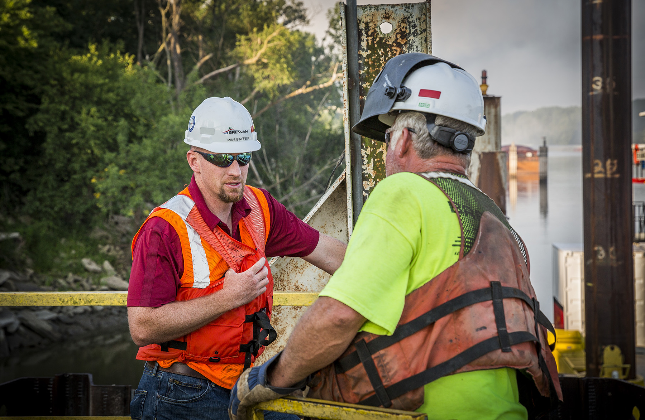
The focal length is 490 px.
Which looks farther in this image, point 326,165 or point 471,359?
point 326,165

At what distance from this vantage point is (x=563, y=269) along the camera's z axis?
906 centimetres

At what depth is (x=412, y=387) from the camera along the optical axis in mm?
1402

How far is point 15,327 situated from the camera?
15555 mm

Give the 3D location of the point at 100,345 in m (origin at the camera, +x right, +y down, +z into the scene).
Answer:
(-7.44, 4.54, 16.30)

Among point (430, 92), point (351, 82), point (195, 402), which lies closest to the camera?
point (430, 92)

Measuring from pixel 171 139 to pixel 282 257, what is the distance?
56.1 feet

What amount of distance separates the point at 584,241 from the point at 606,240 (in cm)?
24

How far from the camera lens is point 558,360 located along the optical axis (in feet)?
23.0

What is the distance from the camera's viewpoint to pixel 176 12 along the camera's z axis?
24125 mm

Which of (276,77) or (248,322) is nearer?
(248,322)

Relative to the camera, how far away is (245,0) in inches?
990

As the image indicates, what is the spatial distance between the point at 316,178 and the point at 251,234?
20363 millimetres

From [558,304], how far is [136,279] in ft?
31.3

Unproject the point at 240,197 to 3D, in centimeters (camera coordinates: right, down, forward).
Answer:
(-37, -6, 221)

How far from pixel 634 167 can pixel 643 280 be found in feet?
62.5

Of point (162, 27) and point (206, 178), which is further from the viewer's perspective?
point (162, 27)

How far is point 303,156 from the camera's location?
23781mm

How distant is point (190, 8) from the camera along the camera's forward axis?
996 inches

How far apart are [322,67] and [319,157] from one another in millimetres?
5390

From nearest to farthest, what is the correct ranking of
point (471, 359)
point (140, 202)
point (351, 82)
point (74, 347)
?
point (471, 359) < point (351, 82) < point (74, 347) < point (140, 202)

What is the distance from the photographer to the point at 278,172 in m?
22.6

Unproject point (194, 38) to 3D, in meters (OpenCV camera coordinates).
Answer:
(-6.79, -9.10, 25.89)
